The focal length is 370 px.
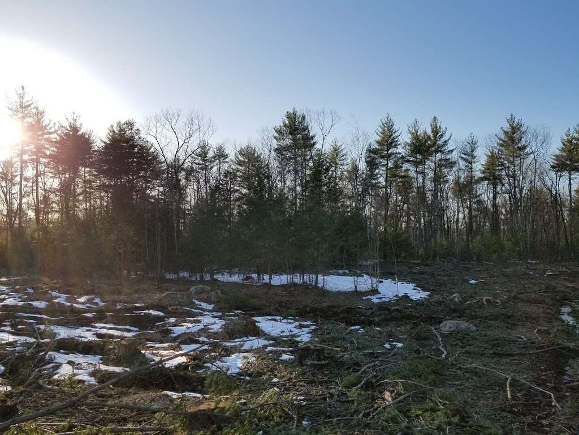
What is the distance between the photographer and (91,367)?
5.70 m

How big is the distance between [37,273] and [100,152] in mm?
8008

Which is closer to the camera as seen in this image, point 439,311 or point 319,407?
point 319,407

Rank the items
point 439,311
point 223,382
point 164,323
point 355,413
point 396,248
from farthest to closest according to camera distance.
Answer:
point 396,248 → point 439,311 → point 164,323 → point 223,382 → point 355,413

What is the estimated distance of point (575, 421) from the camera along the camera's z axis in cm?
402

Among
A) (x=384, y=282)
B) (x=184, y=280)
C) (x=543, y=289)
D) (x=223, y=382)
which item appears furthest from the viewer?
(x=184, y=280)

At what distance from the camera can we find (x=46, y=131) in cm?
2542

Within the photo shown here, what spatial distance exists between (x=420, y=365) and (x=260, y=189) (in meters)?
16.0

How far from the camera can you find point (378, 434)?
3631mm

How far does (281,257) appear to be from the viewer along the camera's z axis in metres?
19.1

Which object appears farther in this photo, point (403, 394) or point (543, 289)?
point (543, 289)

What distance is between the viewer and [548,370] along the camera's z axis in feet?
18.9

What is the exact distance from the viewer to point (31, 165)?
26.8 metres

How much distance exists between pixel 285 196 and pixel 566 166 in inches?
984

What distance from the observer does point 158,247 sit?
2227 cm

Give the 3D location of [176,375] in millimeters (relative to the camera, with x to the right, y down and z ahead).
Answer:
(-1619, 2260, 5379)

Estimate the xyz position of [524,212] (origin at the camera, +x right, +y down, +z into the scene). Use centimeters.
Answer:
(2051, -47, 3272)

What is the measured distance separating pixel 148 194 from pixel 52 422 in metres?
22.5

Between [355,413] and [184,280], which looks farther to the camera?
[184,280]

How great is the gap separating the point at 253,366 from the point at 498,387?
3.48m

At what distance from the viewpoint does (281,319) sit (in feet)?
34.8

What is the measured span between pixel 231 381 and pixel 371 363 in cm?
213

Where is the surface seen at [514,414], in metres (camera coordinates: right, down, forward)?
(2.53, 2.22, 4.23)
